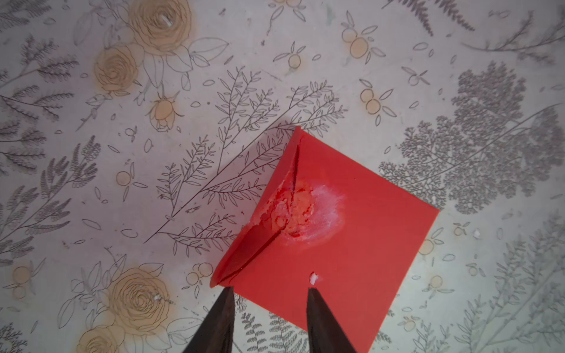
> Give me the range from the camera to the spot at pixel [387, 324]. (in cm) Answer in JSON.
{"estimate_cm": 13.4}
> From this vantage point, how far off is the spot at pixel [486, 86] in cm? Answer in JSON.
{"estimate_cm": 12.7}
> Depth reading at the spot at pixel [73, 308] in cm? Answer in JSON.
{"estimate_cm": 12.8}
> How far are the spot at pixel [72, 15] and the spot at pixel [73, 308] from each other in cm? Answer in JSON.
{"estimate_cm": 17.3}
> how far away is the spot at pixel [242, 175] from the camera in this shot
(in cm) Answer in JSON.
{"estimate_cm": 12.7}
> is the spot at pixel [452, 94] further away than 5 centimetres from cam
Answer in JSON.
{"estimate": true}
